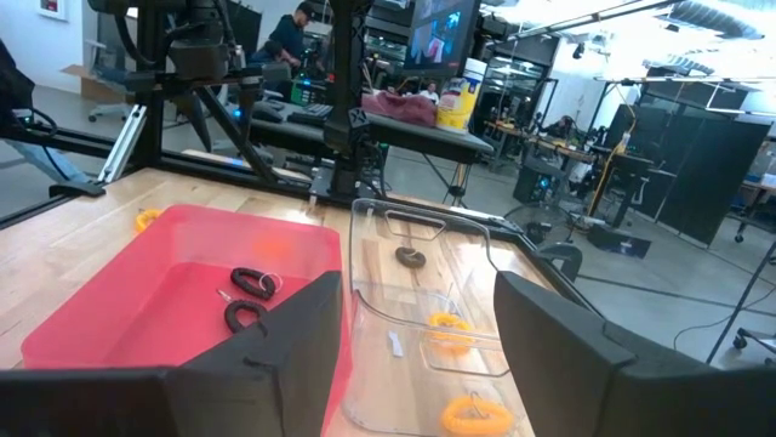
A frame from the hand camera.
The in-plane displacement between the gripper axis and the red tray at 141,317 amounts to 23.2 cm left and 14.9 cm down.
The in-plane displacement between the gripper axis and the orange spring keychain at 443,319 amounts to 5.3 cm right and 21.3 cm down.
